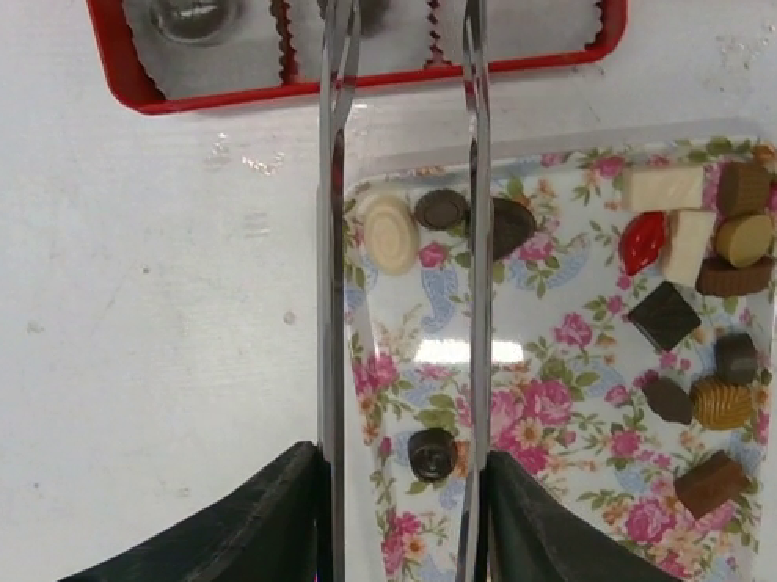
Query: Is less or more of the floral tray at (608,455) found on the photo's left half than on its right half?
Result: Less
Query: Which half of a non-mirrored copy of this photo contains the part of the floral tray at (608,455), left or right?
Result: Right
